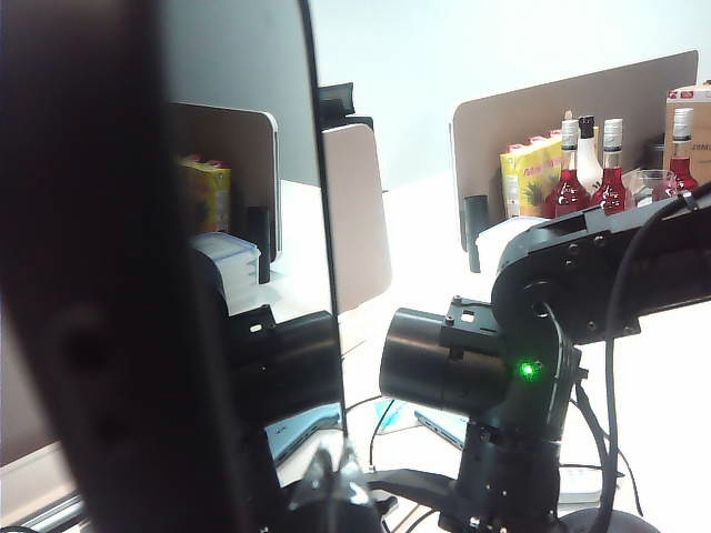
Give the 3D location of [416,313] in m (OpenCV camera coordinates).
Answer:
(0.032, 0.029, 0.319)

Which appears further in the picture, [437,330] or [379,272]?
[379,272]

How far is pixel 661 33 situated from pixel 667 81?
0.379m

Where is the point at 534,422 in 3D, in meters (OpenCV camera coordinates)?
(0.097, 0.089, 0.290)

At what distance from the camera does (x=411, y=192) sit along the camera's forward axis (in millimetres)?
1900

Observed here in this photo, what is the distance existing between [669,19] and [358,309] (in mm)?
1578

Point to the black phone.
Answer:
(112, 268)

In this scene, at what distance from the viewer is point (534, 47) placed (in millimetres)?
2016

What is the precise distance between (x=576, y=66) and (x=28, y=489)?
82.16 inches

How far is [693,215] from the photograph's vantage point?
246 mm

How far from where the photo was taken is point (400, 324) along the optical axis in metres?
0.312

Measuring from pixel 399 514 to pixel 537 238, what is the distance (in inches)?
14.13

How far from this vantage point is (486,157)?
109.2 centimetres

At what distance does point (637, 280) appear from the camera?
25.5 centimetres

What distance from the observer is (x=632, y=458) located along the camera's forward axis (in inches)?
21.58

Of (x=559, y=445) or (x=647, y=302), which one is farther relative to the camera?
(x=559, y=445)

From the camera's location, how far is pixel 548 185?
113.0cm

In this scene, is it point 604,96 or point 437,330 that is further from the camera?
point 604,96
